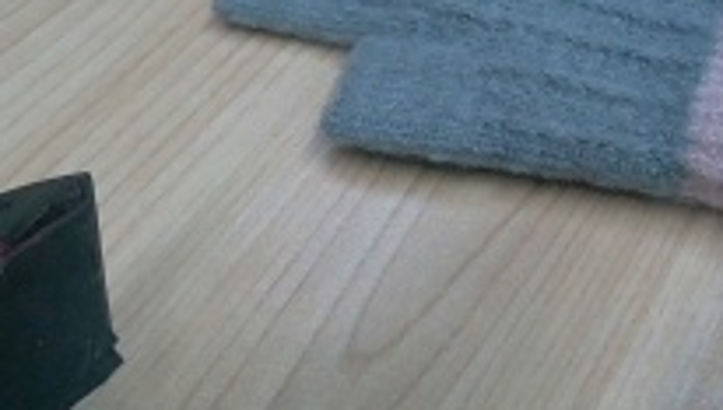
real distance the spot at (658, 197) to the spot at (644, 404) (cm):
4.0
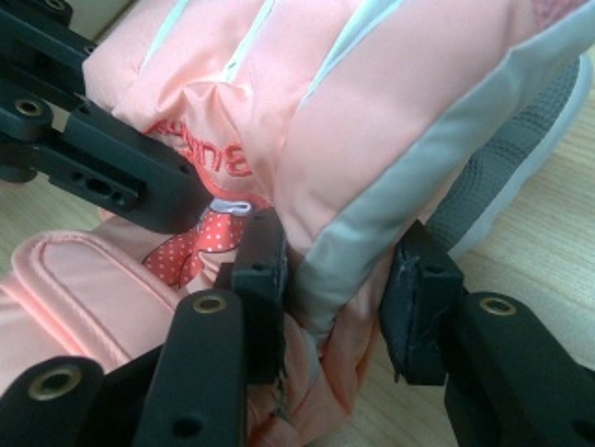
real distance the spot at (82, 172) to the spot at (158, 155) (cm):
1.6
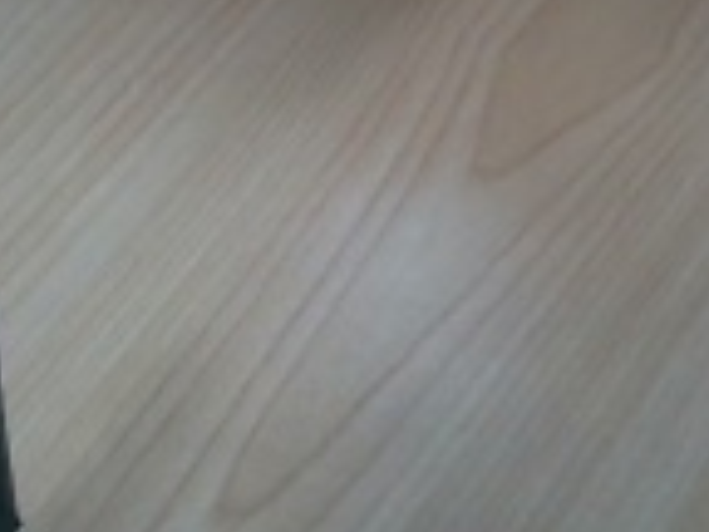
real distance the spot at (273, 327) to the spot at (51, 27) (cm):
8.0
